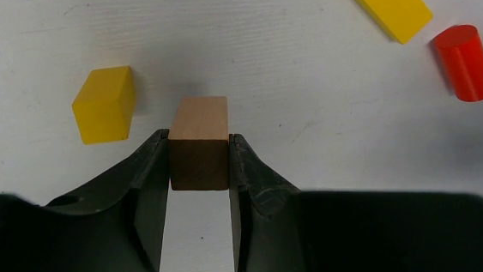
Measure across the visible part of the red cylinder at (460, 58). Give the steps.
Physical span: about 5.6 cm
Endpoints: (450, 27), (476, 101)
Span in the image = sqrt((476 - 450)^2 + (101 - 27)^2) = 78 px
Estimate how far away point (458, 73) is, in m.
0.226
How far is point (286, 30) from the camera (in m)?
0.218
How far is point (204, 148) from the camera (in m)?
0.134
